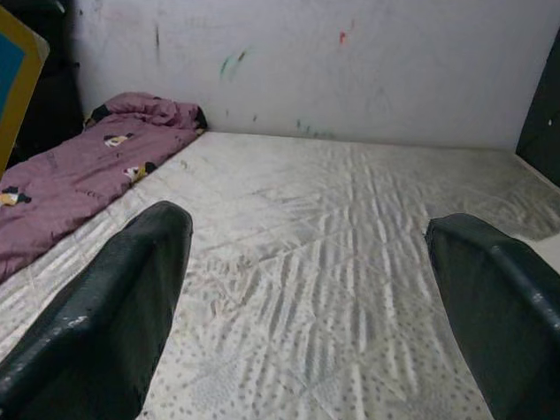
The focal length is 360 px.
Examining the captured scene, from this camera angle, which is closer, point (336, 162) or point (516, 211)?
point (516, 211)

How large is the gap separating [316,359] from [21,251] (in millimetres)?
649

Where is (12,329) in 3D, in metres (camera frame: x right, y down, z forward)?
(-0.451, 0.202, 0.611)

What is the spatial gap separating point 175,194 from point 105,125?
2.214ft

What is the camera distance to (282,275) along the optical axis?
740 mm

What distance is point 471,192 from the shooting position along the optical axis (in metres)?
1.095

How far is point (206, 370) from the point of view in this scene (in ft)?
1.790

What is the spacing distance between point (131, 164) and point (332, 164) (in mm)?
673

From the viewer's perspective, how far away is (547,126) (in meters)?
1.205

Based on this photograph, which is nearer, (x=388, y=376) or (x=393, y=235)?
(x=388, y=376)

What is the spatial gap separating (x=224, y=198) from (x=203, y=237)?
0.644 feet

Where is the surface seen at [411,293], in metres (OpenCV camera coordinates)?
(0.257, 0.162, 0.704)

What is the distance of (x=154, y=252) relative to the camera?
7.4 cm

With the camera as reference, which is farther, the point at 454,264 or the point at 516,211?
the point at 516,211

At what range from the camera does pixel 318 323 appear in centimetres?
63.0

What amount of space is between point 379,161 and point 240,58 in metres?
0.687

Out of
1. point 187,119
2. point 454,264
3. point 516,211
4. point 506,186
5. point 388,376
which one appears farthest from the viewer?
point 187,119

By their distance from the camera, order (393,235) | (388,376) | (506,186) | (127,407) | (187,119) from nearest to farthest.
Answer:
(127,407) → (388,376) → (393,235) → (506,186) → (187,119)

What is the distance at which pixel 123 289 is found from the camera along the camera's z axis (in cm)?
6.3

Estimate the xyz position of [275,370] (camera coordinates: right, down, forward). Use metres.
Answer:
(-0.007, 0.243, 0.547)

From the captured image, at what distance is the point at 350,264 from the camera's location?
77.4cm

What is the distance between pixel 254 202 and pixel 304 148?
483 mm

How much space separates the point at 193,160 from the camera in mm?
1263
